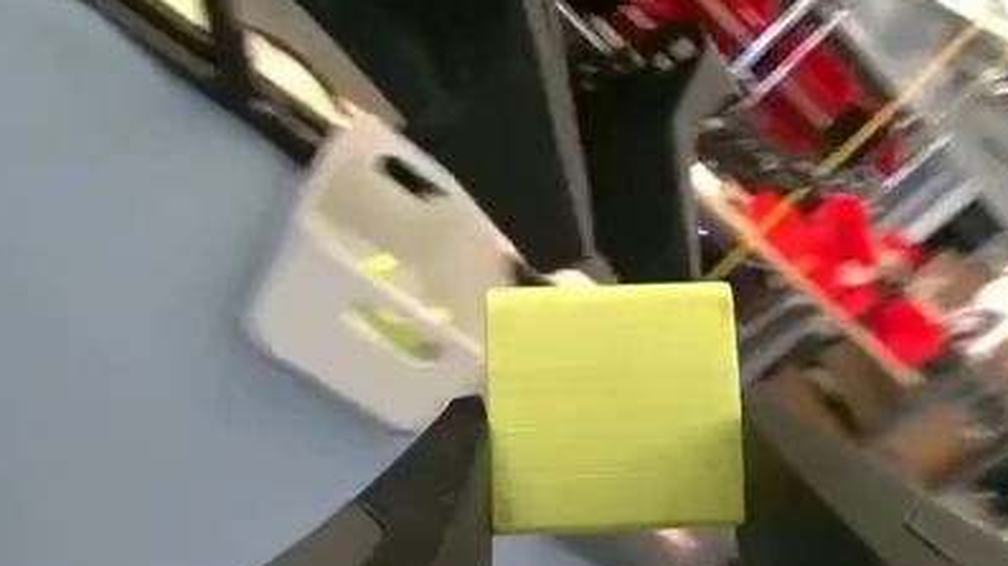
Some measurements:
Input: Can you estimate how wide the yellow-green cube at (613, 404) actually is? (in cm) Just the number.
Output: 3.2
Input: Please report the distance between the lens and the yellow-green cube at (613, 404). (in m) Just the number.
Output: 0.104
